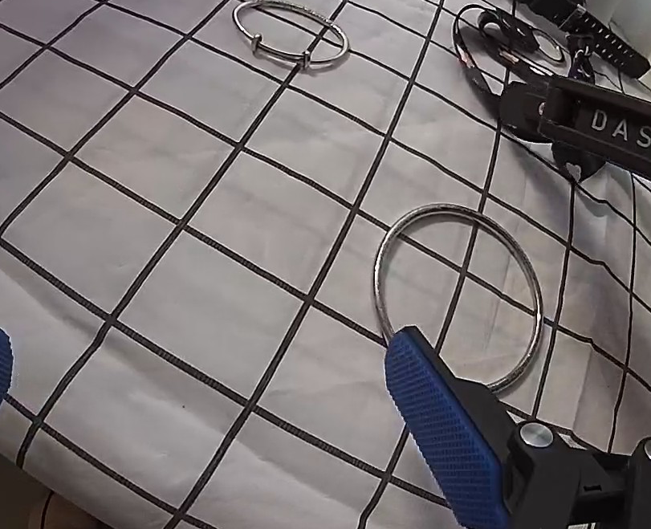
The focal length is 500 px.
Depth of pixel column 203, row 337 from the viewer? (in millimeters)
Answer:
140 millimeters
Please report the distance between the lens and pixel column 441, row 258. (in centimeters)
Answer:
17.7 centimeters
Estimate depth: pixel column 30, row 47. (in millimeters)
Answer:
161 millimeters
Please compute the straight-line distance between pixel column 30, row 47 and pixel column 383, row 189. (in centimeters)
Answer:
15.5 centimeters
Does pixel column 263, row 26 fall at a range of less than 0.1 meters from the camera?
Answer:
no
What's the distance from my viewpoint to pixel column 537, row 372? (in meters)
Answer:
0.170 meters
